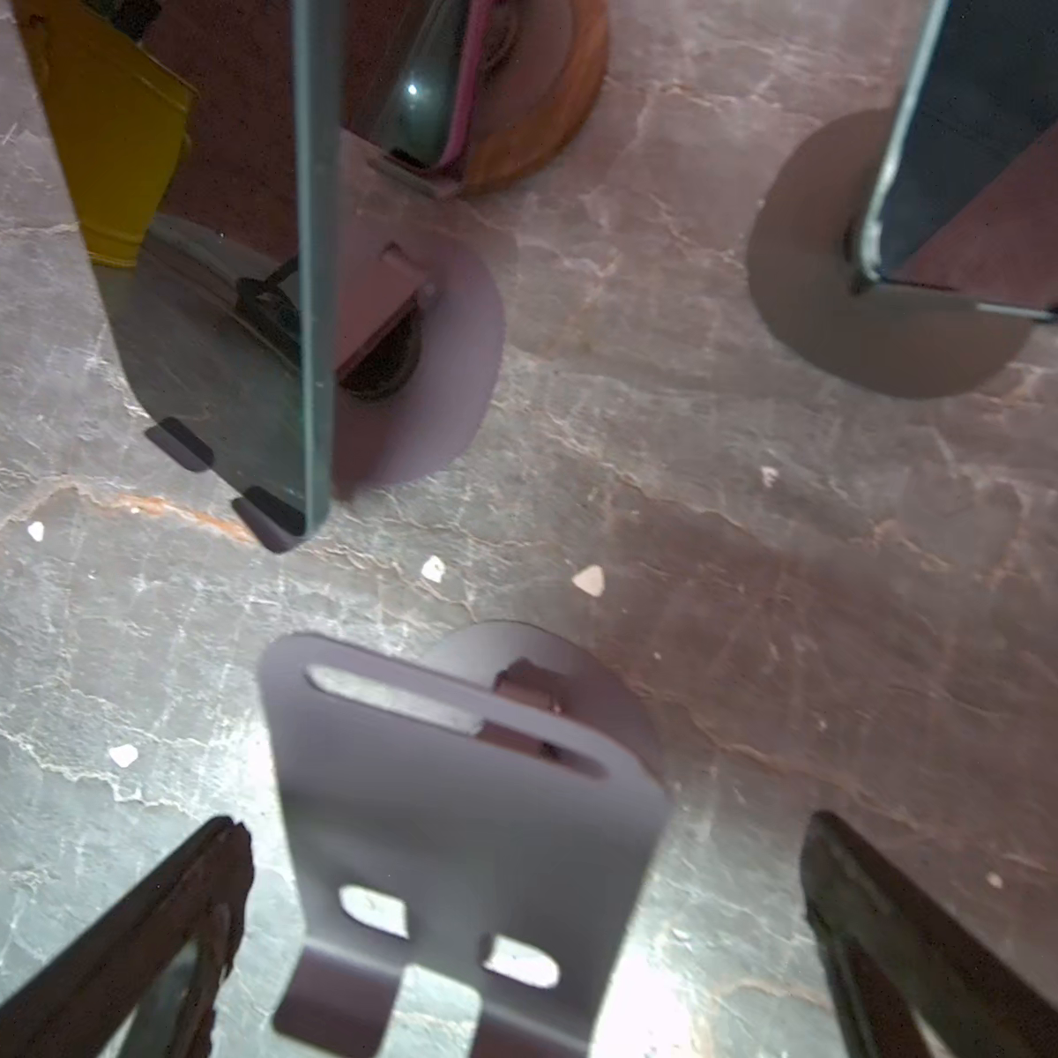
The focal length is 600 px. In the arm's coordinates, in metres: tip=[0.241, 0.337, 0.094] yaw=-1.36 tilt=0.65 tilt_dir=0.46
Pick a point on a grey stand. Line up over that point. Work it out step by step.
Grey stand: at (484, 802)
Where the gripper would land: (506, 853)
Offset right in the image ~ -0.001 m
Offset up in the image ~ 0.010 m
Image right, in the arm's axes = (cos(yaw), sin(yaw)) = (cos(-1.36), sin(-1.36)) = (0.209, -0.978)
Image up, in the arm's axes = (-sin(yaw), cos(yaw)) = (0.978, 0.209)
Move = offset right * image right + offset up * image up = -0.001 * (0.209, -0.978) + 0.010 * (0.978, 0.209) = (0.010, 0.003) m
New position = tip + move = (0.241, 0.337) + (0.010, 0.003) = (0.251, 0.340) m
Distance to move = sqrt(0.010**2 + 0.003**2) = 0.010 m
Already lined up (within 0.02 m)? 0.010 < 0.02, so yes
